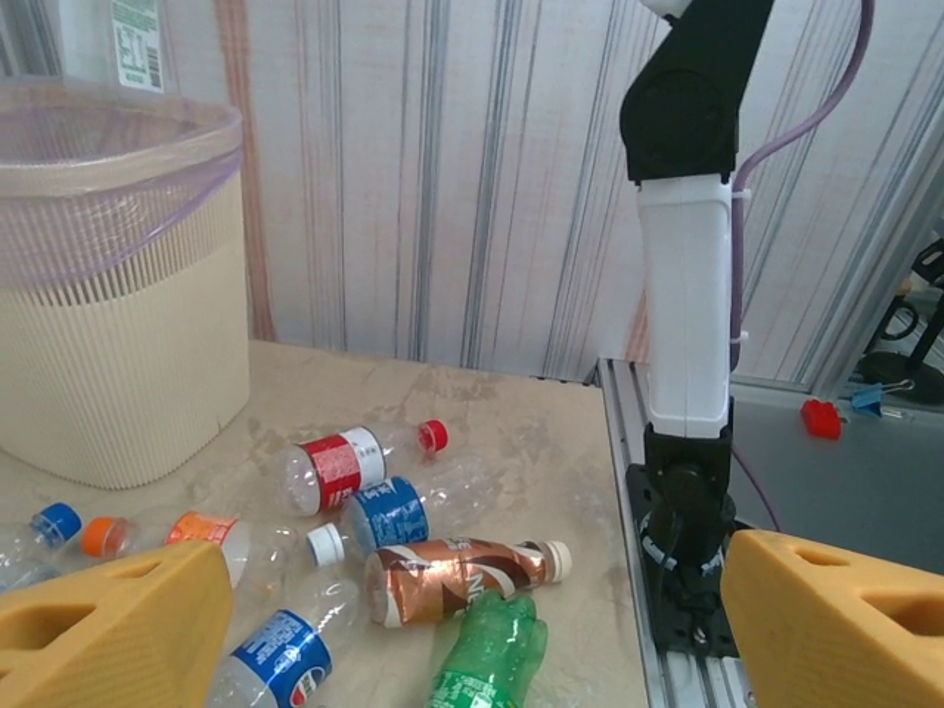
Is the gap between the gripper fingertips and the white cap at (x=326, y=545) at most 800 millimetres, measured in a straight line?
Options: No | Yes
Yes

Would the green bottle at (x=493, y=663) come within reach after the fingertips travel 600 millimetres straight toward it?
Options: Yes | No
Yes

